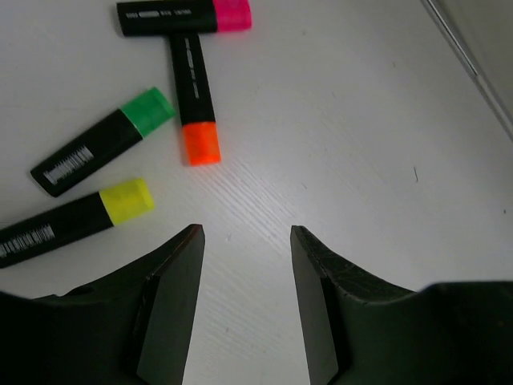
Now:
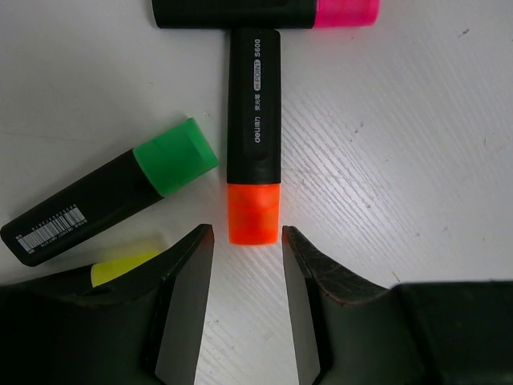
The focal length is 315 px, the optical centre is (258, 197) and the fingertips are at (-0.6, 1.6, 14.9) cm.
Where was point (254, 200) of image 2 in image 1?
[201, 132]
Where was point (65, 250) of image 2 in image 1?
[79, 181]
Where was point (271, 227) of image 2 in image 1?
[214, 150]
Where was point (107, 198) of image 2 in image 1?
[107, 139]
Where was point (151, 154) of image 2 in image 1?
[133, 109]
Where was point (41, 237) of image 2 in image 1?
[62, 172]
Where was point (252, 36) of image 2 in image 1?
[183, 37]
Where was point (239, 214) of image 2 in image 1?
[193, 143]
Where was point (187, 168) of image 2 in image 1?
[157, 118]
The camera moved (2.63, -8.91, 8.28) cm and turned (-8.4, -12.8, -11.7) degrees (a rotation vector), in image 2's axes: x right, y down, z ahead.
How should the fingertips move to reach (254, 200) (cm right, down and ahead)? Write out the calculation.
Same point in image 1: (201, 132)
Lens distortion: small
With the camera's turn undone = (201, 132) rotated by (8.4, 12.8, 11.7) degrees = (290, 80)
Parallax in y = 80 − 200 = -120 px
Pixels from centre = 80 − 197 = -117 px
Depth = (focal length × move down − pixels from centre × move ahead) / parallax = (315 × (-8.91) − (-117) × 8.28) / (-120) = (-2806.65 − (-968.76)) / (-120) = -1837.89 / (-120) = 15.3 cm
Right of the camera = (x − centre x) × depth / focal length = (254 − 258) × 15.3 / 315 = -0.2 cm
Down from the camera = (y − centre y) × depth / focal length = (200 − 197) × 15.3 / 315 = 0.1 cm
From the fingertips = (right, down, depth) − fingertips = (-0.2, 0.1, 15.3) − (-0.6, 1.6, 14.9) = (0.4, -1.5, 0.4) cm
Would closing now pinch that exact spot? maybe
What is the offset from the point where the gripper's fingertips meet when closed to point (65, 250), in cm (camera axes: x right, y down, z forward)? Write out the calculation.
Same point in image 1: (79, 181)
Lens distortion: small
With the camera's turn undone = (79, 181) rotated by (8.4, 12.8, 11.7) degrees = (170, 111)
Parallax in y = 111 − 250 = -139 px
Pixels from centre = 111 − 197 = -86 px
Depth = (focal length × move down − pixels from centre × move ahead) / parallax = (315 × (-8.91) − (-86) × 8.28) / (-139) = (-2806.65 − (-712.08)) / (-139) = -2094.57 / (-139) = 15.1 cm
Right of the camera ≈ -9.4 cm
Down from the camera ≈ 2.6 cm
From the fingertips = (right, down, depth) − fingertips = (-9.4, 2.6, 15.1) − (-0.6, 1.6, 14.9) = (-8.8, 1.0, 0.2) cm
Would closing now pinch that exact spot? no
